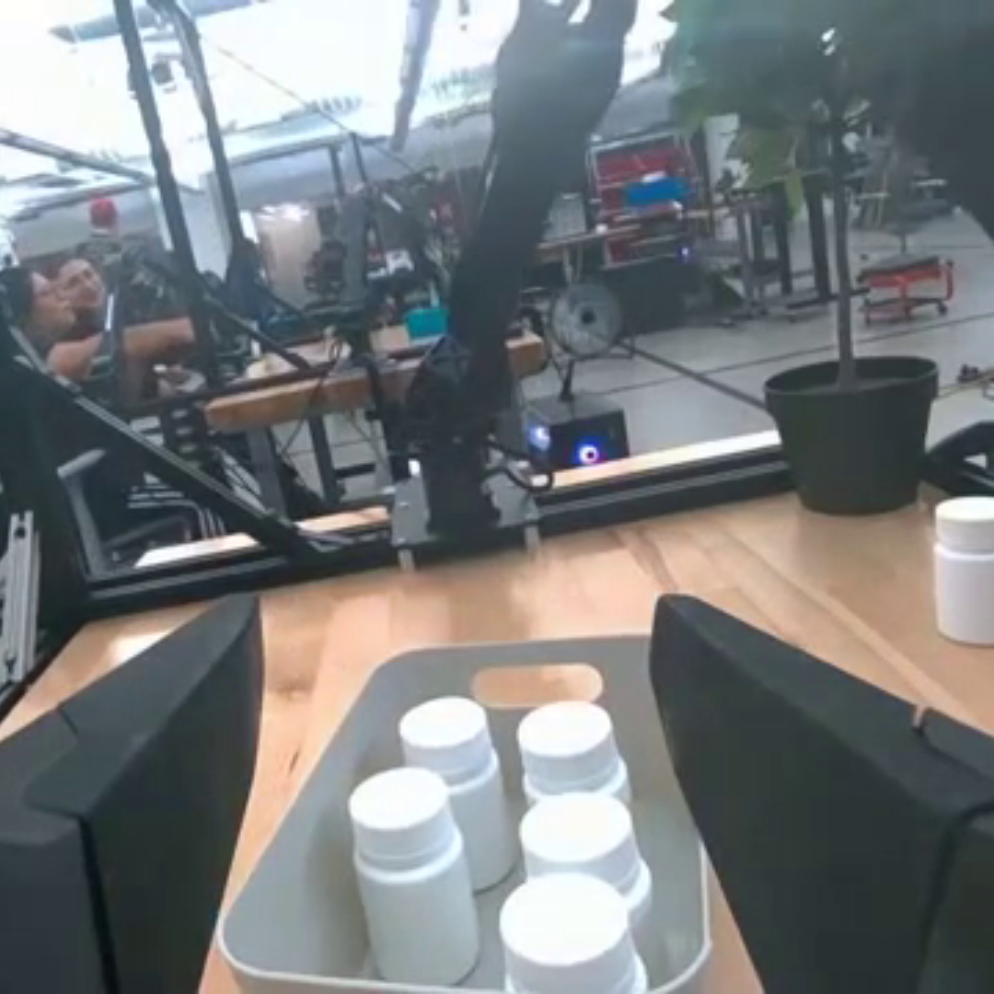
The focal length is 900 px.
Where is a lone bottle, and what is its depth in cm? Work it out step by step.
Location: (978, 564)
Edge pixels: (976, 498), (982, 644)
Size in pixels = √((982 - 976)² + (644 - 498)²) = 146 px
Physical size ≈ 7.7 cm
Distance = focal length × physical size / size in pixels = 900 × 7.7 / 146 = 47.5 cm
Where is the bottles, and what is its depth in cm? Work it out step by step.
Location: (490, 824)
Edge pixels: (435, 698), (486, 888)
Size in pixels = √((486 - 435)² + (888 - 698)²) = 197 px
Physical size ≈ 7.9 cm
Distance = focal length × physical size / size in pixels = 900 × 7.9 / 197 = 36.1 cm
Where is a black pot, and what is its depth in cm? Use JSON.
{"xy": [854, 432], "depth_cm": 64.8}
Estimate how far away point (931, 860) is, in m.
0.060
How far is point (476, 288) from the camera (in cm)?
68.3
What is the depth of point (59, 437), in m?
0.798
